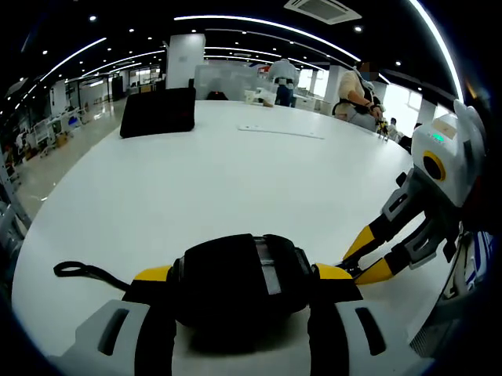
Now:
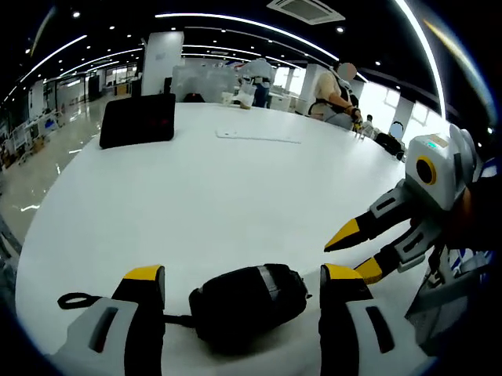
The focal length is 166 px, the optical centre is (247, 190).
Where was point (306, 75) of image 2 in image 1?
[329, 77]
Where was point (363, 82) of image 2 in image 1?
[386, 84]
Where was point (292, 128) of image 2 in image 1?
[315, 125]
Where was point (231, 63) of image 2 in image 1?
[255, 65]
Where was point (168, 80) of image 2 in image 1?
[192, 81]
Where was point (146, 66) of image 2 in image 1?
[169, 67]
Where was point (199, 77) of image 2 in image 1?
[223, 78]
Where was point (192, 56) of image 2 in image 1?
[215, 58]
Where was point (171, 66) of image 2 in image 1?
[193, 67]
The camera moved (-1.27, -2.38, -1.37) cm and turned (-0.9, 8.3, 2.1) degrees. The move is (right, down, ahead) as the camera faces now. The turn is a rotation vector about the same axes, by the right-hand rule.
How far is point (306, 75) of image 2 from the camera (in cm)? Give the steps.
In image 1: (329, 77)
Lens distortion: too large to triangulate
Depth by eye ≈ 470.1 cm
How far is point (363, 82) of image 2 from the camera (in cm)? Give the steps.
In image 1: (386, 84)
Lens distortion: too large to triangulate
Depth by eye ≈ 379.1 cm
